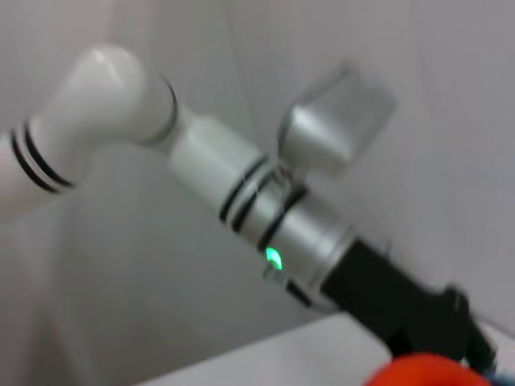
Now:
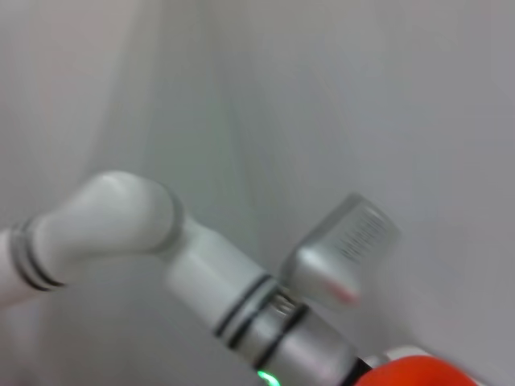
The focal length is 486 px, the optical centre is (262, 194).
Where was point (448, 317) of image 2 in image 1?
[453, 254]
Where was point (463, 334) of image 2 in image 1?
[468, 271]
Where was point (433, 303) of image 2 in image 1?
[438, 240]
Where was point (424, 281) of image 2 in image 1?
[430, 219]
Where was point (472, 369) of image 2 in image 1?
[475, 304]
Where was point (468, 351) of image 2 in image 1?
[472, 287]
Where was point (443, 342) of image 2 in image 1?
[447, 278]
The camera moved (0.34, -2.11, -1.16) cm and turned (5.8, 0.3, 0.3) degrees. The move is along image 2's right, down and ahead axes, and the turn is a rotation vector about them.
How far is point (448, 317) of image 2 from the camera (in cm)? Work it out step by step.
In image 1: (453, 254)
Lens distortion: small
Without the rotation = (453, 254) rotated by (-5.8, -0.3, -0.3) degrees = (454, 304)
Disparity in y = 304 − 317 = -13 px
Pixels from centre = 304 − 194 = 110 px
Depth = (focal length × move down − pixels from centre × move ahead) / disparity = (486 × (-2.11) − 110 × (-1.16)) / (-13) = (-1025.46 − (-127.6)) / (-13) = -897.86 / (-13) = 69.1 cm
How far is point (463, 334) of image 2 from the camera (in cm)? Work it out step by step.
In image 1: (468, 271)
Lens distortion: small
Without the rotation = (468, 271) rotated by (-5.8, -0.3, -0.3) degrees = (470, 321)
Disparity in y = 321 − 334 = -13 px
Pixels from centre = 321 − 194 = 127 px
Depth = (focal length × move down − pixels from centre × move ahead) / disparity = (486 × (-2.11) − 127 × (-1.16)) / (-13) = (-1025.46 − (-147.32)) / (-13) = -878.14 / (-13) = 67.5 cm
